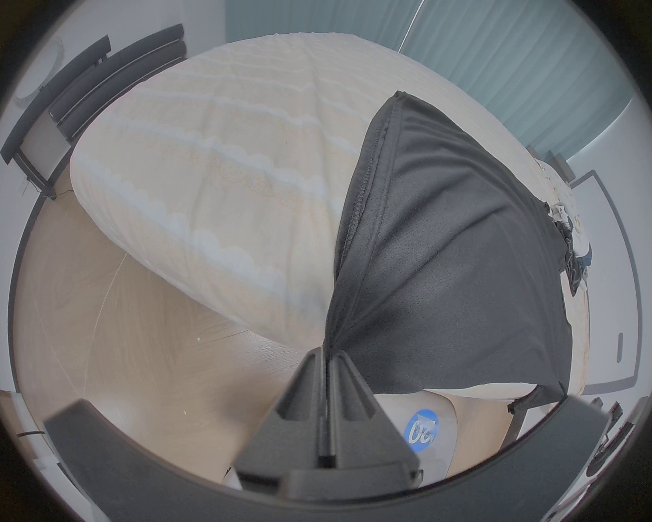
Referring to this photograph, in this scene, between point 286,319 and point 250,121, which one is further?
point 250,121

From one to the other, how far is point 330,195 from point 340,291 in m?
0.073

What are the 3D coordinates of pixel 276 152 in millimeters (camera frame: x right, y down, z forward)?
(-42, -95, 135)

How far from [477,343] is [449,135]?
30.8 cm

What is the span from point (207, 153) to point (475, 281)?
28.0cm

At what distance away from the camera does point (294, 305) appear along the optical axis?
11.1cm

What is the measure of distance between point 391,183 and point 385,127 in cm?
10.3

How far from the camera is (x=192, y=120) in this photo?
12.9 centimetres

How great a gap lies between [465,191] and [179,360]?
0.763 m

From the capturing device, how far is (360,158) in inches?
5.97

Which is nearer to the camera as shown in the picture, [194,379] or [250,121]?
[250,121]

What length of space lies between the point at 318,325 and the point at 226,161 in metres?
0.148

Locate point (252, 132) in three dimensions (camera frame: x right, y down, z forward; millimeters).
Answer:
(-70, -123, 137)

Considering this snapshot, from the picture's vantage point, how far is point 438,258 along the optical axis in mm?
139

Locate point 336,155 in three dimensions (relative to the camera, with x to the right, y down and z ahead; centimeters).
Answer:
(1.0, -9.8, 14.9)

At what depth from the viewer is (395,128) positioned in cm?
18.0

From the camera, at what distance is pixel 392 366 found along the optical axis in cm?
11.8

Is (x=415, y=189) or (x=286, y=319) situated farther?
(x=415, y=189)

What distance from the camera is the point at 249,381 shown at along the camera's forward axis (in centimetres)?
42.9

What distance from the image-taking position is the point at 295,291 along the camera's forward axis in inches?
4.38

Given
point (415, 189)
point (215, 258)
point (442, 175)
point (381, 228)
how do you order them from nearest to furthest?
point (215, 258) → point (381, 228) → point (415, 189) → point (442, 175)

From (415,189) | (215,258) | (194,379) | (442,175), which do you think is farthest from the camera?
(194,379)

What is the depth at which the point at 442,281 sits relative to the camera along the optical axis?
135 millimetres
